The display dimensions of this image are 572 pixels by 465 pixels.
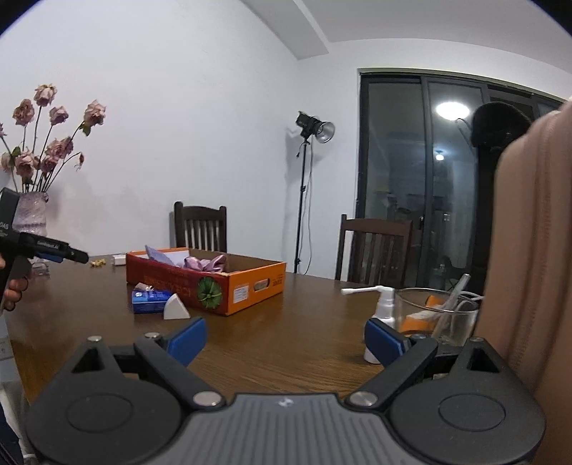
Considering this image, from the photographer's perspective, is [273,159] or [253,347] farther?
[273,159]

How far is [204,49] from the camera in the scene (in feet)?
3.733

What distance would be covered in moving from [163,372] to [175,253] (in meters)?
0.706

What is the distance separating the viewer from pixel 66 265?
2.168 ft

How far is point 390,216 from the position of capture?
205.4 centimetres

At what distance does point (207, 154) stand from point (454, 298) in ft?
4.757

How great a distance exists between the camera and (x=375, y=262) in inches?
56.14

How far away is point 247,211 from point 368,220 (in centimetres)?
85.9

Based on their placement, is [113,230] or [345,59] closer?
[113,230]

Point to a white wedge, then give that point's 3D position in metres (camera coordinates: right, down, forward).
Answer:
(175, 308), at (-0.179, 0.080, 0.397)

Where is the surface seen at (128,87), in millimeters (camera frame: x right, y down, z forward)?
(-695, -752, 832)

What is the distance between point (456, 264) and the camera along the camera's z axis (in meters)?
1.849

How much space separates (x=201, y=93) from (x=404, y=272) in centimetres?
146.3

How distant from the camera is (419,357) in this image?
0.254 feet

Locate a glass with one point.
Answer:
(436,311)

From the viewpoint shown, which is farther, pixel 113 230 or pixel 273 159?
pixel 273 159

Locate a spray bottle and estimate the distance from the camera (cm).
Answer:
[382, 308], 30.3 cm

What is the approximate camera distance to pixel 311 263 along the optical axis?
7.348 feet

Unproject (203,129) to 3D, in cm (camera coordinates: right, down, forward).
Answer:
(-46.6, -72.0, 131.0)

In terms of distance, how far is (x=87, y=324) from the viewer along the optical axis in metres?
0.314
